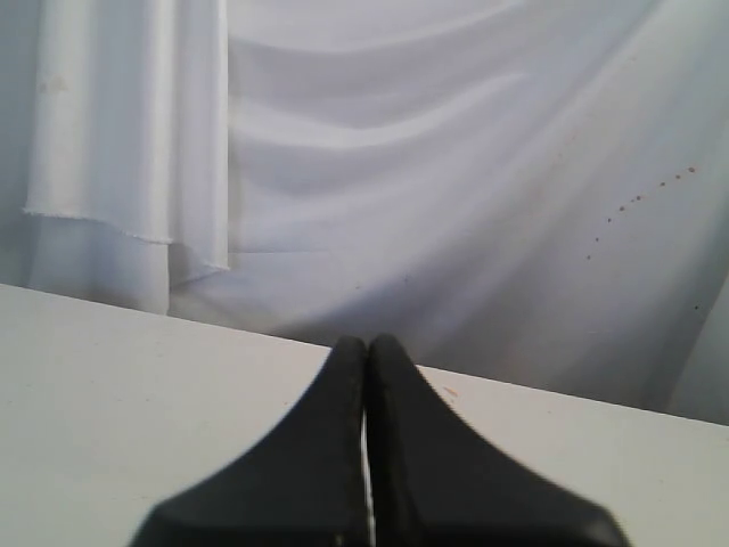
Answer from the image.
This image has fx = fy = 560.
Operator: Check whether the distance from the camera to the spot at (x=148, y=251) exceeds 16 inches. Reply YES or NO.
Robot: YES.
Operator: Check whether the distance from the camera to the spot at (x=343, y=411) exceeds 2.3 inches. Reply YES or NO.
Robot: YES.
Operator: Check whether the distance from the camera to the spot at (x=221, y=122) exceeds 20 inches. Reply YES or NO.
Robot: YES.
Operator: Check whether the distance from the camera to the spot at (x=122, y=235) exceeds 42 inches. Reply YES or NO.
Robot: NO.
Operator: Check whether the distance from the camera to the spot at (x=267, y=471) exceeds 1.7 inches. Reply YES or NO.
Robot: YES.
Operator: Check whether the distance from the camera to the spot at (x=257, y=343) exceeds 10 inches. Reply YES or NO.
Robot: YES.
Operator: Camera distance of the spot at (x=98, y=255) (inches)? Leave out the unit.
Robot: 33.6
